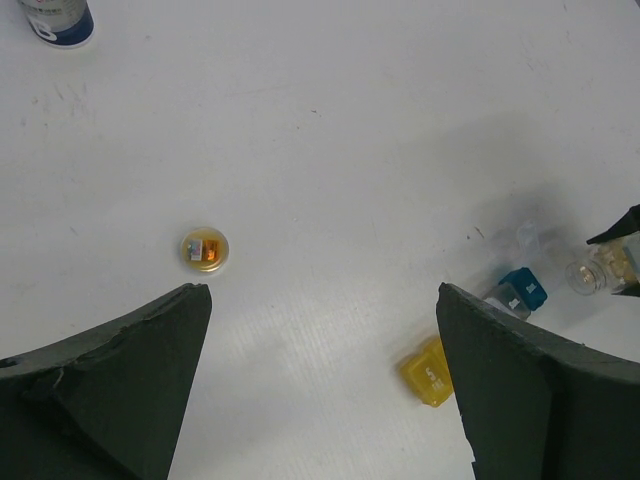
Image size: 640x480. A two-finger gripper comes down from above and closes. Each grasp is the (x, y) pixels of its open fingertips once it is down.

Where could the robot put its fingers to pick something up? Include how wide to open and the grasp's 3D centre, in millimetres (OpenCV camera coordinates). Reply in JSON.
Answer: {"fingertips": [[169, 256], [240, 250]], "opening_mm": 58, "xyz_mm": [-97, 8, 332]}

